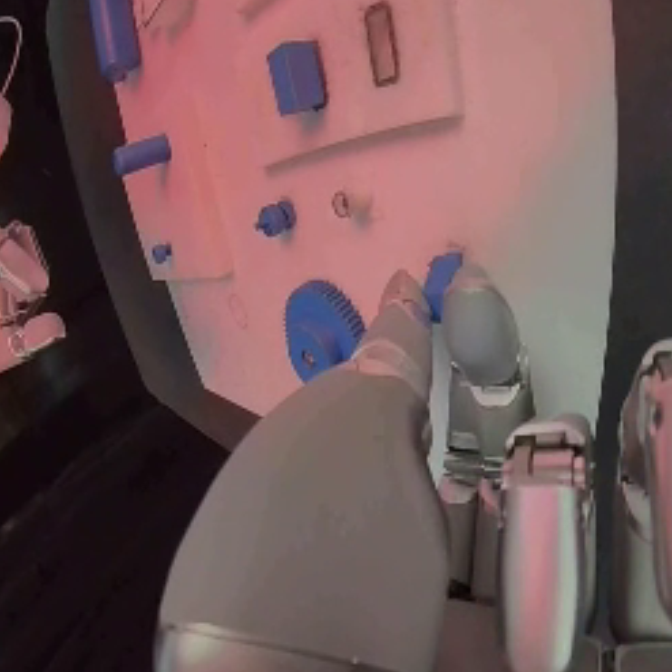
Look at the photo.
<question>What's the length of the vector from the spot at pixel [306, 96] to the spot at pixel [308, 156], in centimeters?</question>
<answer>They're about 3.7 centimeters apart.</answer>
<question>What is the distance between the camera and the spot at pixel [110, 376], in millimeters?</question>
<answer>That's 1022 millimeters.</answer>
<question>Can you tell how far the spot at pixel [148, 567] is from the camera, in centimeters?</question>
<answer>Looks like 63.3 centimeters.</answer>
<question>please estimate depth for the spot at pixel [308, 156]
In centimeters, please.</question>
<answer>It's roughly 17.2 centimeters from the lens.</answer>
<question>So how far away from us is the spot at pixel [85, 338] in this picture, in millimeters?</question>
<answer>Roughly 977 millimeters from the viewpoint.</answer>
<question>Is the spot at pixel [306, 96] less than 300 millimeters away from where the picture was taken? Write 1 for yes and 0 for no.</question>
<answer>1</answer>
